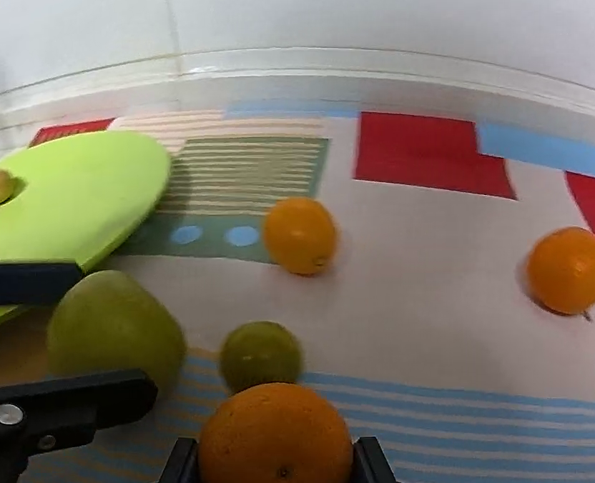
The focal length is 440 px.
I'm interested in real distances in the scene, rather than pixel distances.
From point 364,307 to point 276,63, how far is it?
9.15 inches

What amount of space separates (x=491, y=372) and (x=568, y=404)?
1.39 inches

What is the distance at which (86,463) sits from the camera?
0.127 meters

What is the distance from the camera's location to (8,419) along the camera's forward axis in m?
0.079

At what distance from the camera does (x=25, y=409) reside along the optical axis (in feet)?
0.291

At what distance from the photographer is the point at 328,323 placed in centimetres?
17.7

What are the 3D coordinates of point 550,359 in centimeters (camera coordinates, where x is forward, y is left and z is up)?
(15.7, -10.6, -4.4)

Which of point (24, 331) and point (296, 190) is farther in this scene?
point (296, 190)

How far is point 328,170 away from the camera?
0.912ft

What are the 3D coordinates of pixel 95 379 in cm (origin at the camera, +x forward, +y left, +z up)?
(10.6, 5.5, -3.6)

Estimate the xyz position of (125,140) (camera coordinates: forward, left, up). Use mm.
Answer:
(300, 123, 78)

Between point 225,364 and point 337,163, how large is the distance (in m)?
0.179

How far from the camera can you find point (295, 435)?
0.317ft

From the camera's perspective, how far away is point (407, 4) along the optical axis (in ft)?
0.949

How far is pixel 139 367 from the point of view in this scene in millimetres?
123

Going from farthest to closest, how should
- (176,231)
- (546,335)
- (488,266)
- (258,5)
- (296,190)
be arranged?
1. (258,5)
2. (296,190)
3. (176,231)
4. (488,266)
5. (546,335)

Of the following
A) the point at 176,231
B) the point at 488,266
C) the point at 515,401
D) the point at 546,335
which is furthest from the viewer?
the point at 176,231

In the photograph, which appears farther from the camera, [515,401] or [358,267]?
[358,267]

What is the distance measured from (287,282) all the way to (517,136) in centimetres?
22.3

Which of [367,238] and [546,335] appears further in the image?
[367,238]

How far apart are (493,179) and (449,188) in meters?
0.037

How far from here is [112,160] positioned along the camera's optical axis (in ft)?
0.941

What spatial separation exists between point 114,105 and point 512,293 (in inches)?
13.58
